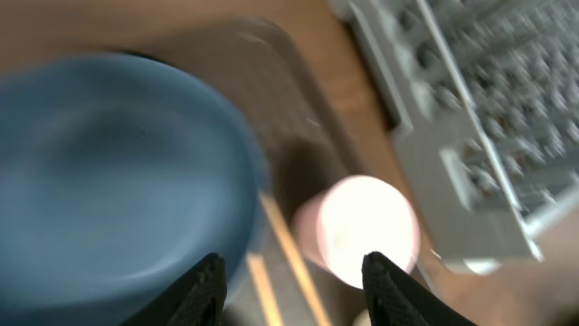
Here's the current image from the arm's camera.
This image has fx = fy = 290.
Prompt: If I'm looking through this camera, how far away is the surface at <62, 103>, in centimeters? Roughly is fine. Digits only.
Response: 22

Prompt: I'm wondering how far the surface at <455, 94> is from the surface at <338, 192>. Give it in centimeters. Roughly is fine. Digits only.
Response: 15

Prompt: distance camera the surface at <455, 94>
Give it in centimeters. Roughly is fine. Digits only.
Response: 25

